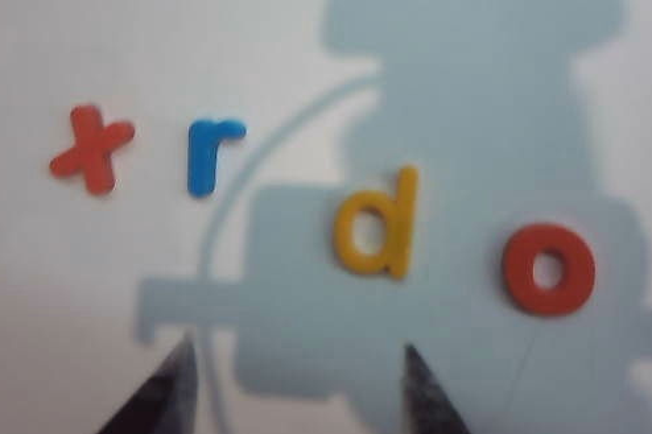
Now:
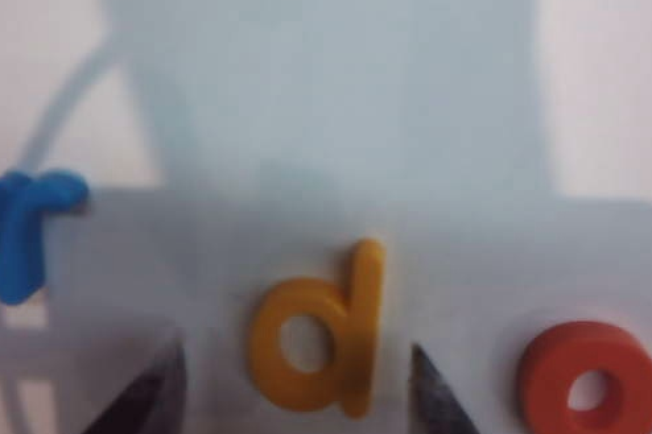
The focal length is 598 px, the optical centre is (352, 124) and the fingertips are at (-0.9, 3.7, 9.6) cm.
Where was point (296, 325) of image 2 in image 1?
[364, 219]
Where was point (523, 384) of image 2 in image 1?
[505, 261]
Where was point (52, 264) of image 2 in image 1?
[221, 177]
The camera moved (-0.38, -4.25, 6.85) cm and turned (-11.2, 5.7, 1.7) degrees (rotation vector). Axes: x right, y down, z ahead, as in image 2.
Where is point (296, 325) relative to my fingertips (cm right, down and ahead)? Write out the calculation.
Match in image 1: (364, 219)
Lens distortion: small
Corrected for the turn = (364, 219) rotated by (11.2, -5.7, -1.7) degrees = (305, 102)
Disparity in y = 102 - 325 = -223 px
Pixels from centre = 102 - 124 = -22 px
Depth = (focal length · move down - pixels from centre · move ahead) / disparity = (598 · (-4.25) - (-22) · 6.85) / (-223) = (-2541.5 - (-150.7)) / (-223) = -2390.8 / (-223) = 10.7 cm
Right of the camera = (x - centre x) · depth / focal length = (296 - 352) · 10.7 / 598 = -1.0 cm
Down from the camera = (y - centre y) · depth / focal length = (325 - 124) · 10.7 / 598 = 3.6 cm
Offset = (right, down, depth) - fingertips = (-1.0, 3.6, 10.7) - (-0.9, 3.7, 9.6) = (-0.1, -0.1, 1.1) cm
If I closed now, would that point be between the fingertips? maybe
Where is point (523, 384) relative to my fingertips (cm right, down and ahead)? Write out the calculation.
Match in image 1: (505, 261)
Lens distortion: small
Corrected for the turn = (505, 261) rotated by (11.2, -5.7, -1.7) degrees = (442, 137)
Disparity in y = 137 - 384 = -247 px
Pixels from centre = 137 - 124 = 13 px
Depth = (focal length · move down - pixels from centre · move ahead) / disparity = (598 · (-4.25) - 13 · 6.85) / (-247) = (-2541.5 - 89.05) / (-247) = -2630.55 / (-247) = 10.7 cm
Right of the camera = (x - centre x) · depth / focal length = (523 - 352) · 10.7 / 598 = 3.1 cm
Down from the camera = (y - centre y) · depth / focal length = (384 - 124) · 10.7 / 598 = 4.7 cm
Offset = (right, down, depth) - fingertips = (3.1, 4.7, 10.7) - (-0.9, 3.7, 9.6) = (4.0, 1.0, 1.1) cm
If I closed now, would that point be between the fingertips? maybe
